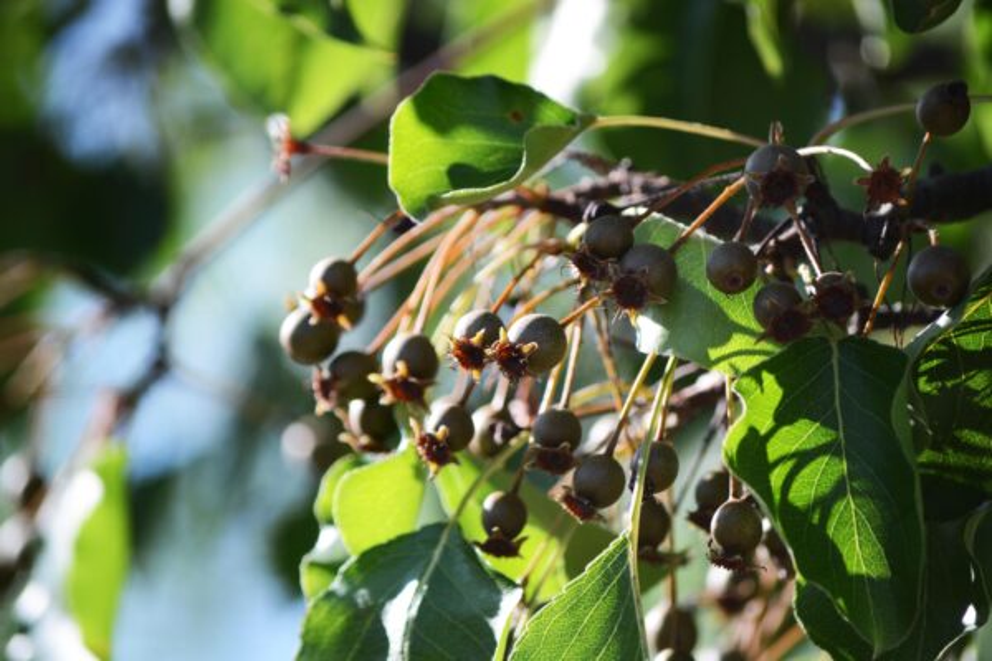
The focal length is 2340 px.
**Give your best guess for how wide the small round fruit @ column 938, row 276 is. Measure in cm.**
1.0 centimetres

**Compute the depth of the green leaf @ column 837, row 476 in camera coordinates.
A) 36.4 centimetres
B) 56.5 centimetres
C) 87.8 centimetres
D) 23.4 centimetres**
A)

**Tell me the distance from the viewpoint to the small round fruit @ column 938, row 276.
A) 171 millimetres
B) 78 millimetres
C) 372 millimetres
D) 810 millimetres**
C)

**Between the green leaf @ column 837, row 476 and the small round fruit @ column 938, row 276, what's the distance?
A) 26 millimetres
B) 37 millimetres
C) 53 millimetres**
B)

